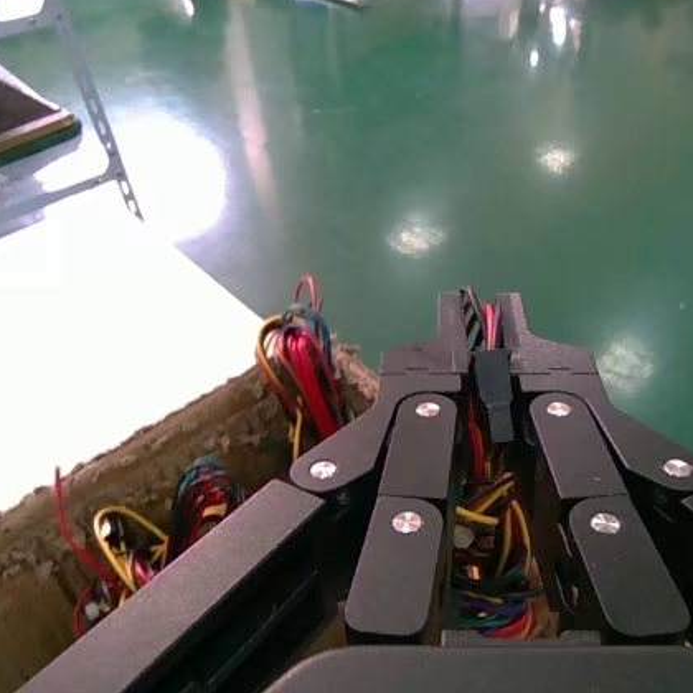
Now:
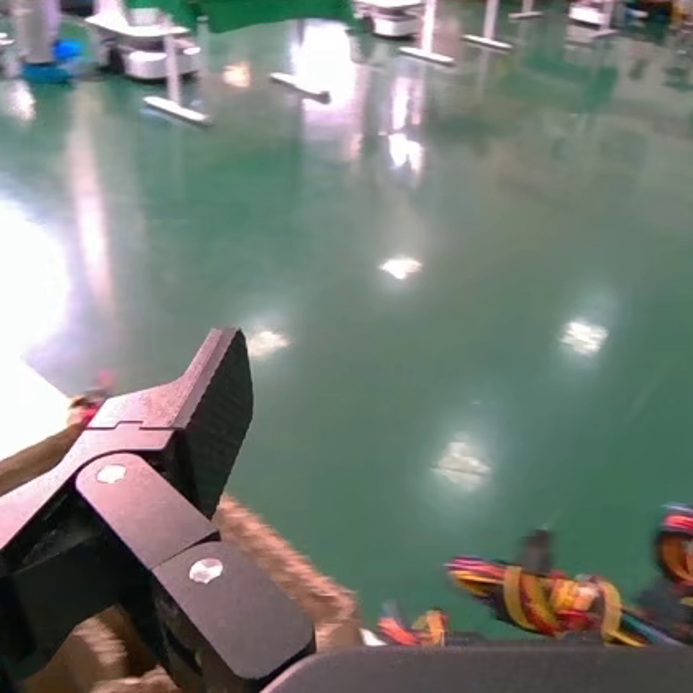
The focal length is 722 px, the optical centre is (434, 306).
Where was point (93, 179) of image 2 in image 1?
[250, 69]
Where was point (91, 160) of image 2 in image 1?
[248, 50]
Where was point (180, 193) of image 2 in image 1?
[338, 82]
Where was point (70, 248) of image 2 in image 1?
[232, 142]
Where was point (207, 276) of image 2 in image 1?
[370, 168]
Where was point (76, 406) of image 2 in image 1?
[288, 331]
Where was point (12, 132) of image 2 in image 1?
[173, 27]
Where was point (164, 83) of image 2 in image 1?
out of view
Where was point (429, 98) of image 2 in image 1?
out of view
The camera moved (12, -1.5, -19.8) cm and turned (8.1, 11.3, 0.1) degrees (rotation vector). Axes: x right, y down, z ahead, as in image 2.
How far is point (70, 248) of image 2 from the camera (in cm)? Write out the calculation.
Same point in image 1: (232, 142)
Lens distortion: small
Without the rotation = (232, 142) rotated by (-8.1, -11.3, -0.1) degrees = (74, 239)
Disparity in y = 239 − 248 = -9 px, too small to triangulate
Depth by eye ≈ 265.9 cm
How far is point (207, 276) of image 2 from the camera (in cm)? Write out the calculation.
Same point in image 1: (370, 168)
Lens distortion: small
Without the rotation = (370, 168) rotated by (-8.1, -11.3, -0.1) degrees = (224, 269)
Disparity in x = 224 − 207 = 17 px
Pixels from centre = 224 − 434 = -210 px
Depth = (focal length × move right − pixels from centre × move ahead) ÷ disparity = (722 × 12 − (-210) × (-19.8)) ÷ 17 = (8664 − 4158) ÷ 17 = 4506 ÷ 17 = 265.1 cm
